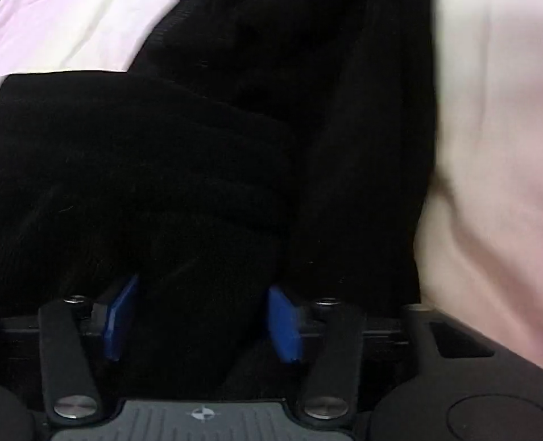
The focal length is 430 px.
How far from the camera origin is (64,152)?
0.151 metres

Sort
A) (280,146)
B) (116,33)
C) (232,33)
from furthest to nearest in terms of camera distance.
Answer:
1. (116,33)
2. (232,33)
3. (280,146)

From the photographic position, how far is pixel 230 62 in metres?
0.201

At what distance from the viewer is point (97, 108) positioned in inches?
6.15

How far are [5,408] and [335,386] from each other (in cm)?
5.5

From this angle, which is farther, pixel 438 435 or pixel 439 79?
pixel 439 79

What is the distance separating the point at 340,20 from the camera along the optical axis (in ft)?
0.677

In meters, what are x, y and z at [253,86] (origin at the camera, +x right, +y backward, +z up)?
(-0.008, -0.195, 0.063)

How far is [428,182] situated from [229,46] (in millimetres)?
116

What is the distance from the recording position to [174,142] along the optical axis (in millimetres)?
158

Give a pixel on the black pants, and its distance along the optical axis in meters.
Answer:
[142,173], 0.152 meters

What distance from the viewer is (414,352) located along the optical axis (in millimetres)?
82

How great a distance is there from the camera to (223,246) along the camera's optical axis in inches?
5.88

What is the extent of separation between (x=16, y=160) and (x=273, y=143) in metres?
0.106

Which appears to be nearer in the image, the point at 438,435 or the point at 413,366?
the point at 438,435

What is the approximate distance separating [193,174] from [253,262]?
3.9 centimetres

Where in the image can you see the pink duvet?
(541,144)

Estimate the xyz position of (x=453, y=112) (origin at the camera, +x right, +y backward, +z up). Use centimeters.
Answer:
(7.8, -16.3, 4.3)

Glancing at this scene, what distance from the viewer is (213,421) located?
0.198 feet
